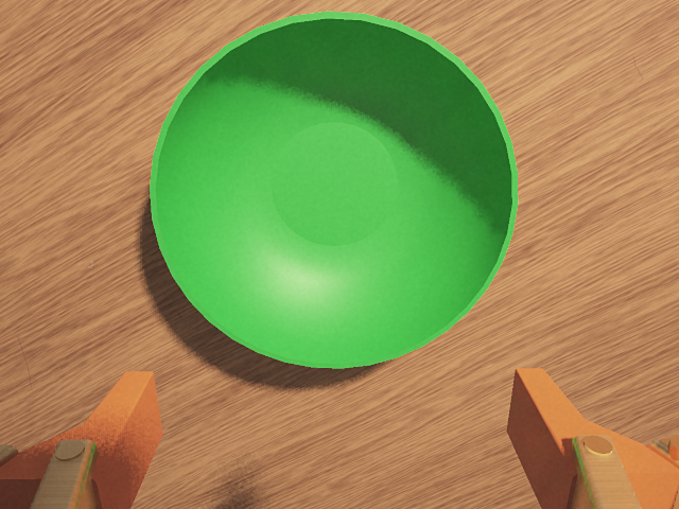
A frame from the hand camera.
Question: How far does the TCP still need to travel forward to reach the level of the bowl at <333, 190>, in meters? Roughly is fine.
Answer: Approximately 0.22 meters

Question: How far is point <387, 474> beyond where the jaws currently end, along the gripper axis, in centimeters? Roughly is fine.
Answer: Approximately 22 centimeters

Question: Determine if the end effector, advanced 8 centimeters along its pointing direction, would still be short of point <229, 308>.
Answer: Yes

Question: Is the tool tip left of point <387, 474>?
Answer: Yes

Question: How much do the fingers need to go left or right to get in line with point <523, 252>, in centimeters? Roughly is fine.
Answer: 12 centimeters right

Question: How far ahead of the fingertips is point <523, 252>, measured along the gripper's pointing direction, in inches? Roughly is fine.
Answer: Approximately 9 inches

